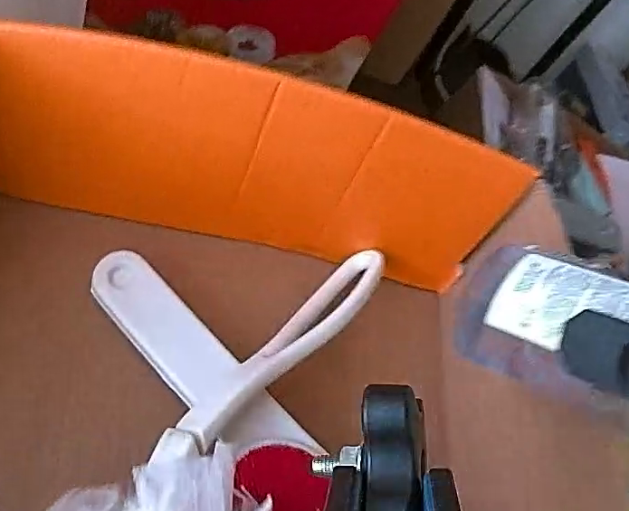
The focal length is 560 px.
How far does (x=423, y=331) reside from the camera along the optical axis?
27.2 cm

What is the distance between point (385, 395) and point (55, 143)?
171 mm

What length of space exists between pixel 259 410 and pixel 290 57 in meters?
0.427

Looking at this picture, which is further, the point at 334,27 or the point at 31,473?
the point at 334,27

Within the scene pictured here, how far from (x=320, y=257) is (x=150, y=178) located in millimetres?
90

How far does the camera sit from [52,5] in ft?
1.136

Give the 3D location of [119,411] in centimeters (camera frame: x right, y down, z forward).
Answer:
(-7.8, 5.8, 20.3)

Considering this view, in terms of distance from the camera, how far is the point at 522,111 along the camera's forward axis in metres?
0.671

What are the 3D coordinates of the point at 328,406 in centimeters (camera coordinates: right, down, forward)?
(0.6, 6.4, 23.3)

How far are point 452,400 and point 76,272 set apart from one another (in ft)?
0.592

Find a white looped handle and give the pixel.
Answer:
[304, 333]

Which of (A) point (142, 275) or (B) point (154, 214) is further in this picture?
(B) point (154, 214)

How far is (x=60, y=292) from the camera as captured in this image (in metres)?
0.220

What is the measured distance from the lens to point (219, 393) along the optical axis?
0.190 meters

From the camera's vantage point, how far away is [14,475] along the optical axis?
17.5 cm

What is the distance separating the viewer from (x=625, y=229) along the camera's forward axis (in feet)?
2.475

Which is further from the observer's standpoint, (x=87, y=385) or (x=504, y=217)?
(x=504, y=217)

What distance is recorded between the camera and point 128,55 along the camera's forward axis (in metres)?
0.183
